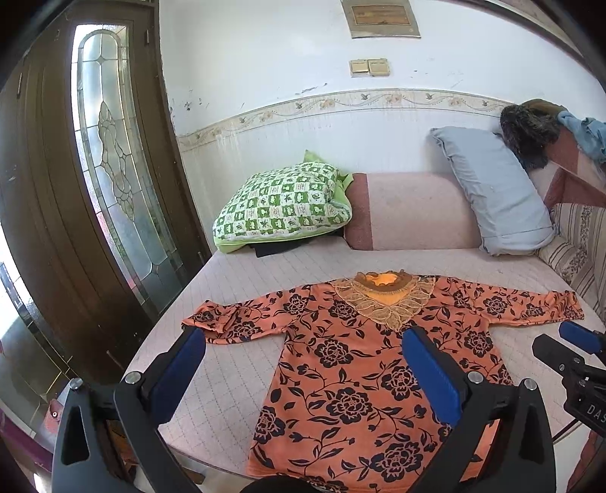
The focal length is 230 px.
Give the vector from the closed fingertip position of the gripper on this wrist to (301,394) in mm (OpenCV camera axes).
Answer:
(-1, 195, 220)

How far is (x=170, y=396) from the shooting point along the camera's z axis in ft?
0.219

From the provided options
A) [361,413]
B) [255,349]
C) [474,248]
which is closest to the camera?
[361,413]

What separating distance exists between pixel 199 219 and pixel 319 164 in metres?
0.792

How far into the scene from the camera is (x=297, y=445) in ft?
0.889

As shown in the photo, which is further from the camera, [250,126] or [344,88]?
[250,126]

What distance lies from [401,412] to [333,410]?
0.370 ft

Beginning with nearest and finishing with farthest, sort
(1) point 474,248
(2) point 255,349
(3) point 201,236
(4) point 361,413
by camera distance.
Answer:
(4) point 361,413, (2) point 255,349, (1) point 474,248, (3) point 201,236

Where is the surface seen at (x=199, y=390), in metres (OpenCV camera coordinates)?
(-0.205, 0.258, 0.376)

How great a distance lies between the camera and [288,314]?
1.785ft

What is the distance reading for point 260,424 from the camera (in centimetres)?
30.3

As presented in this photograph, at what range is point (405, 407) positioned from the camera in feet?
0.972

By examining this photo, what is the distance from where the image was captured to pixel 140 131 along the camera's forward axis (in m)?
0.779

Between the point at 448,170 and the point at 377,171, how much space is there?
1.148 ft

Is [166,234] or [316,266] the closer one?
[316,266]

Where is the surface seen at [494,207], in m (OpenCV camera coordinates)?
(0.625, -0.173, 0.548)

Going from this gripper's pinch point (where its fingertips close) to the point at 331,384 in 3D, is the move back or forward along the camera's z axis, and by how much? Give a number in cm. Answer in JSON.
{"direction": "forward", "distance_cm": 23.4}

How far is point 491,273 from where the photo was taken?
0.540 meters

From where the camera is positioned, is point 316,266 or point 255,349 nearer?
point 255,349

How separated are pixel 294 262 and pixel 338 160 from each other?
55.2 centimetres

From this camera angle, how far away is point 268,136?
100.4 centimetres

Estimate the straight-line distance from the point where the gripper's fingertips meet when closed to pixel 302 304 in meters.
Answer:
0.445

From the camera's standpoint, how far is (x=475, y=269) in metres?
0.581

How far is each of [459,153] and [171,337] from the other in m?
1.146

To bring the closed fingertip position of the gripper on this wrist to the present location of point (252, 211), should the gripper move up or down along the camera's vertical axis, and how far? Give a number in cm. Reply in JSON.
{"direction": "up", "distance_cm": 19.9}

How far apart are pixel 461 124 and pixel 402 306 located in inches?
35.84

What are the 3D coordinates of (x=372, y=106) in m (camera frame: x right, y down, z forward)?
(0.311, -0.676, 0.824)
